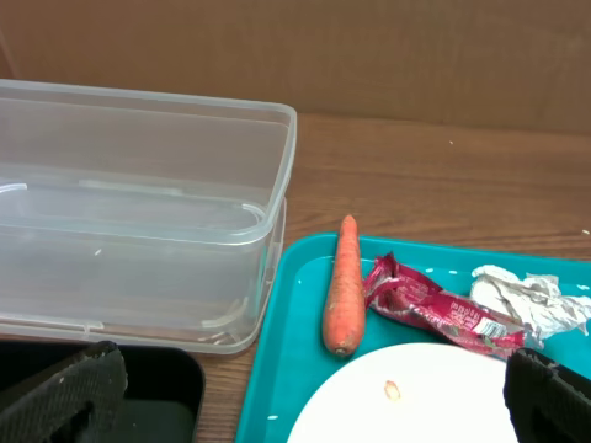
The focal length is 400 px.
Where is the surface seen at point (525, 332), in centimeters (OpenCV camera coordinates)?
(15.3, 7.4, 25.6)

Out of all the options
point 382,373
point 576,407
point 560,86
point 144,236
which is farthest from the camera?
point 560,86

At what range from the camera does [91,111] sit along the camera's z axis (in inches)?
14.36

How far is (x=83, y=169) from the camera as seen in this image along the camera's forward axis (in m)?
0.414

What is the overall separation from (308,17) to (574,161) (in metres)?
0.409

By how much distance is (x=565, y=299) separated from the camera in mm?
254

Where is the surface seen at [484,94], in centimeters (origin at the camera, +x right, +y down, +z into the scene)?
(27.8, -18.7, 57.1)

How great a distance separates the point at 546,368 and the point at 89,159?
424 mm

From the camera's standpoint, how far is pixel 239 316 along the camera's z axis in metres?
0.266

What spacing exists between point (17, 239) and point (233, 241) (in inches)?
4.82

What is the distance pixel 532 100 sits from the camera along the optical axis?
57.1cm

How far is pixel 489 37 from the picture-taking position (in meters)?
0.524

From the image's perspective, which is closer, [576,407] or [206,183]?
[576,407]

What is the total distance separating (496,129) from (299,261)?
0.432 metres

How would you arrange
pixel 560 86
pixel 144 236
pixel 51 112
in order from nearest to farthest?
pixel 144 236, pixel 51 112, pixel 560 86

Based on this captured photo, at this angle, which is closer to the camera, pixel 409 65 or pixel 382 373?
pixel 382 373

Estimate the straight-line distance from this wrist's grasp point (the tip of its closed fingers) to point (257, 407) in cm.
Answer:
15.7

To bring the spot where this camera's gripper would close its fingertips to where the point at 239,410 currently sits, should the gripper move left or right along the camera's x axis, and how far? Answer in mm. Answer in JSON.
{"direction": "left", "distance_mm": 37}

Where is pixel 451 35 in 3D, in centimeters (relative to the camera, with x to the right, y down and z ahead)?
(21.0, -25.2, 52.6)

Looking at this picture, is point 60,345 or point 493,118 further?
point 493,118

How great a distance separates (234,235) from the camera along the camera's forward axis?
0.684 ft

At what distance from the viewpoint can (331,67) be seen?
566mm

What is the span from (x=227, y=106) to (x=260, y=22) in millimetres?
257

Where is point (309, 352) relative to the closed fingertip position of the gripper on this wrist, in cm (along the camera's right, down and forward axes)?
(0.6, 5.5, 17.5)

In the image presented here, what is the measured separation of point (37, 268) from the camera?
0.249m

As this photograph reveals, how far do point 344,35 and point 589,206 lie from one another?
1.220 ft

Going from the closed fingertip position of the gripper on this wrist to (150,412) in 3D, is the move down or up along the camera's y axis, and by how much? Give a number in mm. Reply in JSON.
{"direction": "down", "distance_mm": 75}
